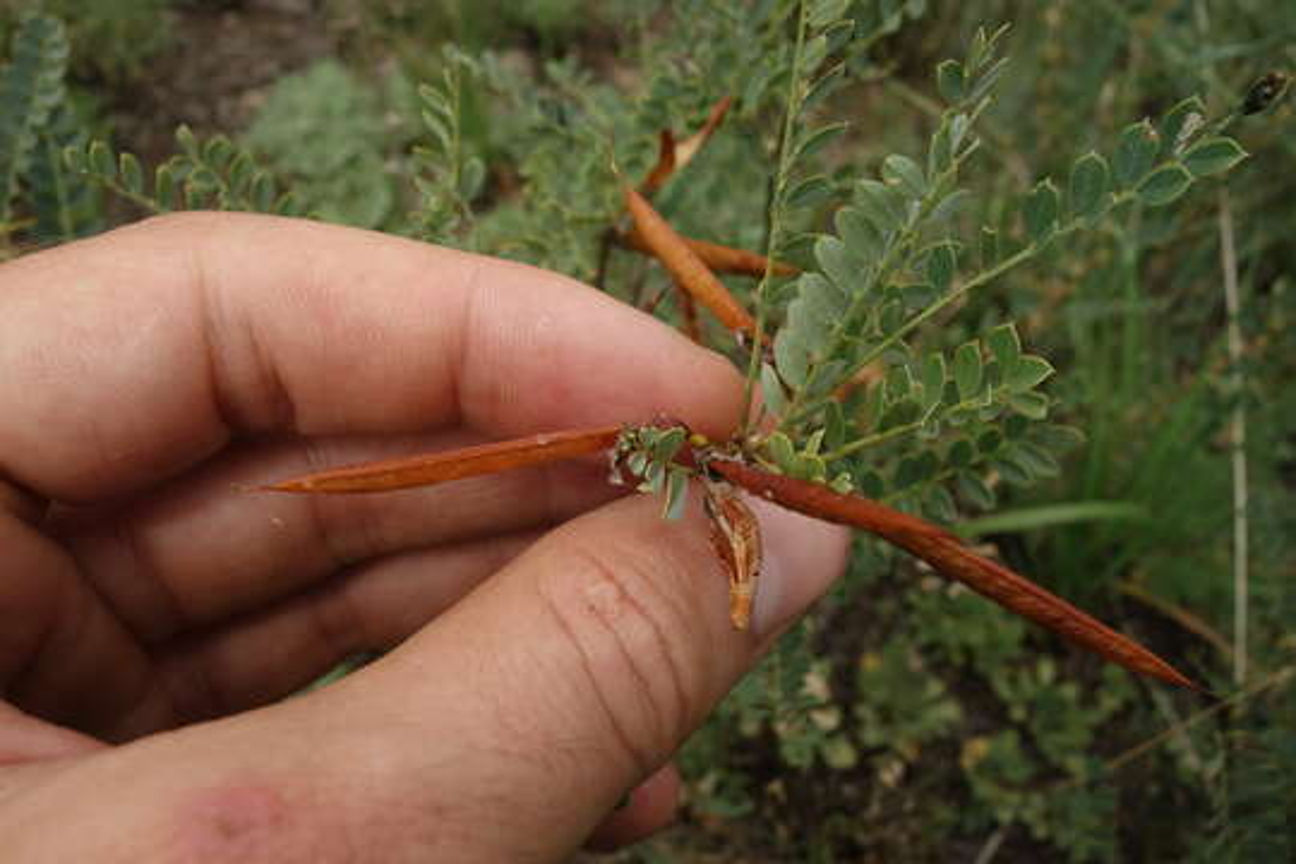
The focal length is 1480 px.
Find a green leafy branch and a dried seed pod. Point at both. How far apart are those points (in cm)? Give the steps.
Green leafy branch: at (922, 284), depth: about 13.8 cm
Dried seed pod: at (954, 565), depth: about 13.4 cm
Offset in the image plane: about 2.6 cm
Depth offset = 13.8 - 13.4 = 0.4 cm
Straight-line distance = sqrt(offset in the image plane^2 + depth offset^2) = sqrt(2.6^2 + 0.4^2) = 2.6 cm
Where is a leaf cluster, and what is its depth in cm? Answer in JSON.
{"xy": [188, 178], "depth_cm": 18.9}
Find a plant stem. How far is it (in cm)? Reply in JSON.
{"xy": [1234, 438], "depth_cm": 24.0}
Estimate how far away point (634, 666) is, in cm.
14.6
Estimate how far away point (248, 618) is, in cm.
20.6
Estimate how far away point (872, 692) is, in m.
0.25
